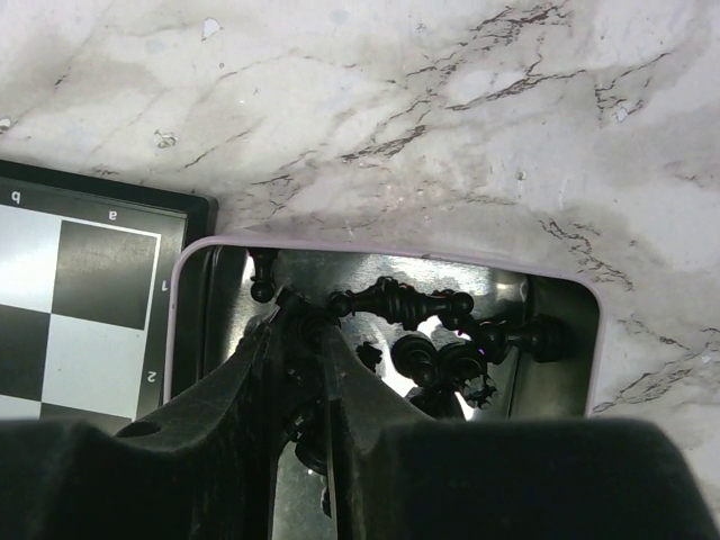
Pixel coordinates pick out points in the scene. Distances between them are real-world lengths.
Going straight from the point at (613, 186) to the point at (605, 226) covers 1.4cm.
From the viewpoint of this photo, the pale pink tin at (379, 253) is 16.4cm away.
The point at (711, 341) is farther from the camera than the point at (69, 281) by 3.8cm.
Looking through the camera, the point at (665, 361) is about 19.0cm away.
The Euclidean distance from the pale pink tin at (379, 253) to the point at (620, 181) measures 9.0cm.
In this image, the depth of the point at (605, 226) is roughly 18.2cm.
The image puts the point at (613, 186) at a depth of 18.0cm.
A straight line from the point at (69, 281) to the point at (711, 341) would be 22.9cm long.
